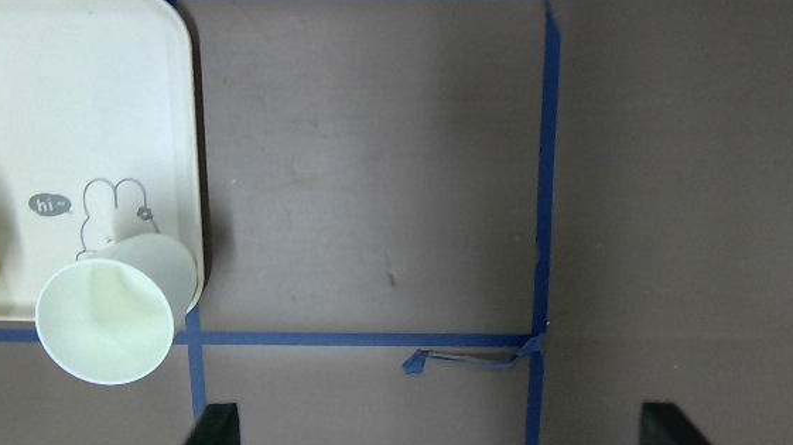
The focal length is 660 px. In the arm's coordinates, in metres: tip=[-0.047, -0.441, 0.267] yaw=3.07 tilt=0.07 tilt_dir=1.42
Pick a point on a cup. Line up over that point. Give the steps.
Cup: at (113, 308)
Where the gripper would land: (418, 192)
Offset right in the picture ≈ -0.202 m
Offset up in the picture ≈ -0.070 m
Picture right, in the arm's axes = (cos(yaw), sin(yaw)) = (cos(3.07), sin(3.07)) = (-0.997, 0.072)
Picture up, in the arm's axes = (-sin(yaw), cos(yaw)) = (-0.072, -0.997)
Move = offset right * picture right + offset up * picture up = -0.202 * (-0.997, 0.072) + (-0.070) * (-0.072, -0.997) = (0.206, 0.055) m
Target = tip + move = (-0.047, -0.441) + (0.206, 0.055) = (0.159, -0.386) m
Distance to move = sqrt(0.206^2 + 0.055^2) = 0.213 m
Already lined up (within 0.02 m)? 0.213 >= 0.02, so no
